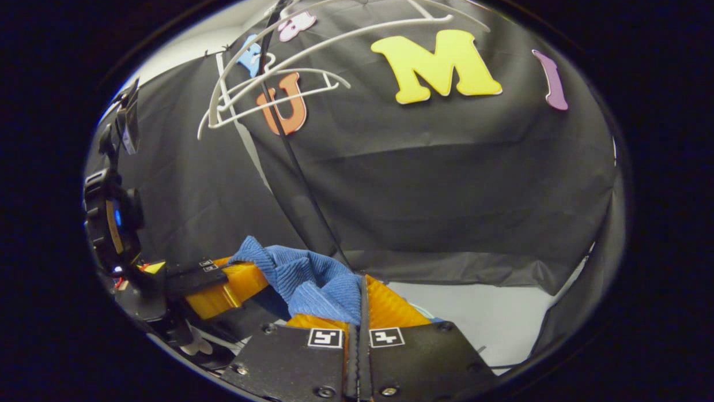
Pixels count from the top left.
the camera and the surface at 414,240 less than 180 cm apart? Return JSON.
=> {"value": true}
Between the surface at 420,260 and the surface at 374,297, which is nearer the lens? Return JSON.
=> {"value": "surface at 374,297"}
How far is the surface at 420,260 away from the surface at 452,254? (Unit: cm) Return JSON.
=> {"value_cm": 16.6}
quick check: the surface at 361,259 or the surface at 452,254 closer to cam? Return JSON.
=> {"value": "surface at 452,254"}
